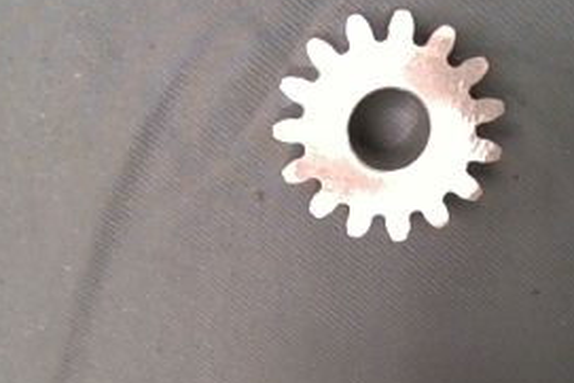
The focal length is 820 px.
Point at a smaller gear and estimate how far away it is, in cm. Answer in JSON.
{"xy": [395, 64], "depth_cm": 14.5}
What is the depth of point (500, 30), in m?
0.17
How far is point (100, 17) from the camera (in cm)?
16.4
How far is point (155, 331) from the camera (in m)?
0.18
